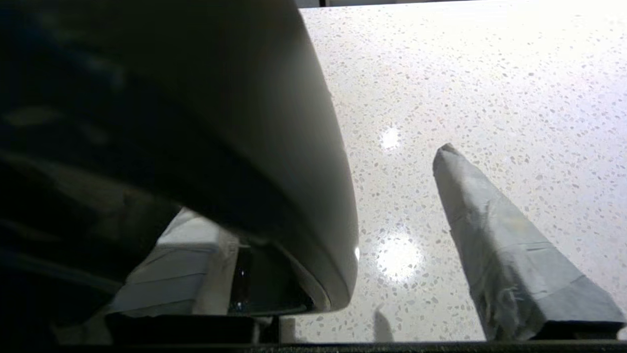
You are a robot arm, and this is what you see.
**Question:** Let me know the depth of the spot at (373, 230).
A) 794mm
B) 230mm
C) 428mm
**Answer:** B

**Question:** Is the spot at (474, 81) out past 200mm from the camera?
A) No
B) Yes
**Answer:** B

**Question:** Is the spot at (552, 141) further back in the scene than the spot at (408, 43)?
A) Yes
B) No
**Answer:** B

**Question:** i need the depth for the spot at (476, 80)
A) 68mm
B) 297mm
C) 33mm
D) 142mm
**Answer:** B

